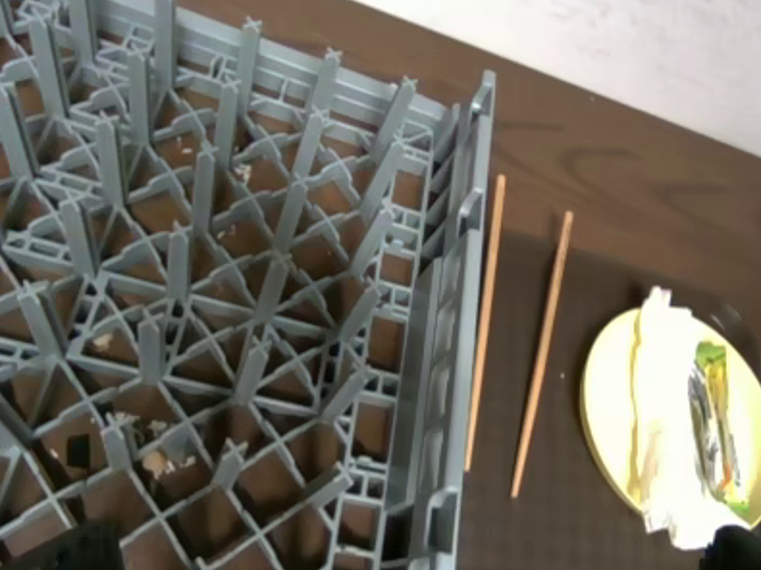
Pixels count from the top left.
Prompt: Imagine arms parked at each side of the frame. Which arm, left or right, would need to stretch more to reach the yellow plate at pixel (609, 364)? Format: JSON
Response: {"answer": "left"}

Prompt: In photo terms, if a rope tied to the white napkin at pixel (686, 513) is pulled leftwards, does the white napkin at pixel (686, 513) move toward the centre or away from the centre? Format: JSON
Response: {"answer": "toward the centre"}

